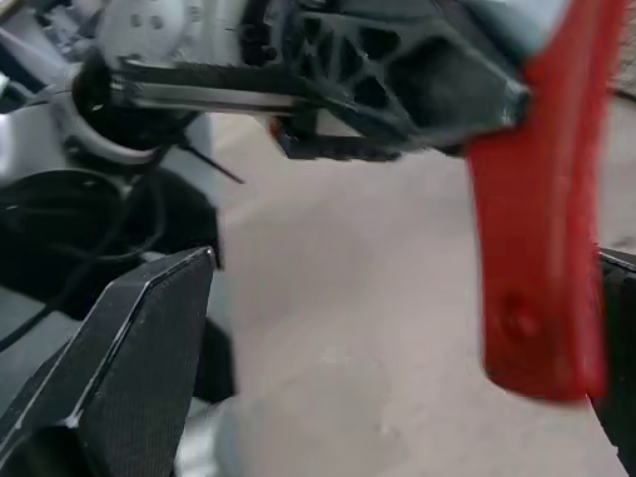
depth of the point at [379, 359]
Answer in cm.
21.4 cm.
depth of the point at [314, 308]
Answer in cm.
24.8 cm.
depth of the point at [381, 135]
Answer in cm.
9.3 cm.
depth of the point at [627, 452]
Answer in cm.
7.6 cm.
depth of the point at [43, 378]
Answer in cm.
6.4 cm.
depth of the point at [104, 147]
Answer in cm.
27.1 cm.
